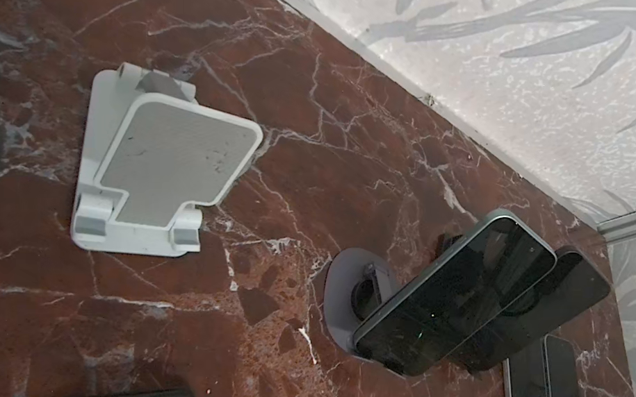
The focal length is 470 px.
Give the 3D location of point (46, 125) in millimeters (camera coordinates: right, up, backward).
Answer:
(-152, 41, -308)

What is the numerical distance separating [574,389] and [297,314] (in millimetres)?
401

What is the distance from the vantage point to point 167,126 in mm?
251

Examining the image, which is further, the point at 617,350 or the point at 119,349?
the point at 617,350

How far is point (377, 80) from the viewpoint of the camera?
19.84 inches

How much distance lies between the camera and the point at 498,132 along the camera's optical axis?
637mm

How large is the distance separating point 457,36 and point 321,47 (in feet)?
0.539

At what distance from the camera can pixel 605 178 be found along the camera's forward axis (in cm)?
69.0

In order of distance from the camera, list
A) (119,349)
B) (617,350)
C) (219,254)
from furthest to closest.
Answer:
1. (617,350)
2. (219,254)
3. (119,349)

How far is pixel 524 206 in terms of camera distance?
0.617 m

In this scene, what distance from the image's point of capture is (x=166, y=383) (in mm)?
302

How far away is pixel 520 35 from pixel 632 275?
52.2cm

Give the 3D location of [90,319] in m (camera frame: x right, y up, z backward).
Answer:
(-0.119, -0.061, -0.291)

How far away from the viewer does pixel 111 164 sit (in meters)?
0.264

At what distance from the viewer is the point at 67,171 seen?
30.7 cm

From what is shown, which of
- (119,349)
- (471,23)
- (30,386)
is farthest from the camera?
(471,23)

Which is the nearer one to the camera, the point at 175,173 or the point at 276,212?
the point at 175,173

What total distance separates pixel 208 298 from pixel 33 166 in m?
0.120

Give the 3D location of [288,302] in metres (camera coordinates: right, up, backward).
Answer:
(-0.017, -0.071, -0.362)

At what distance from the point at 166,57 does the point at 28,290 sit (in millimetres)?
167

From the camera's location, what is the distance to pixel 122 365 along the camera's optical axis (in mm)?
293

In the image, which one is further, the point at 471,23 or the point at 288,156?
the point at 471,23

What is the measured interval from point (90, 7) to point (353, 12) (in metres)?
0.257
